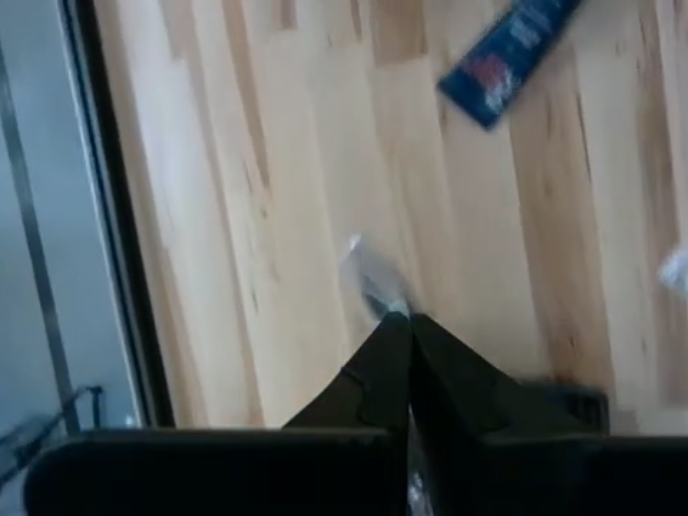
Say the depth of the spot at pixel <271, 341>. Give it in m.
0.379 metres

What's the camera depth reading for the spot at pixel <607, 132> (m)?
0.274 metres

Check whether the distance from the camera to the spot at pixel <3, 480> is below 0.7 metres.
No

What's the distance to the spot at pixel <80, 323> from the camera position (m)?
1.666 metres

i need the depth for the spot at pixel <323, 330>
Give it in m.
0.360 metres

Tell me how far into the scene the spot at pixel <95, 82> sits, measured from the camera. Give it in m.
0.403 metres

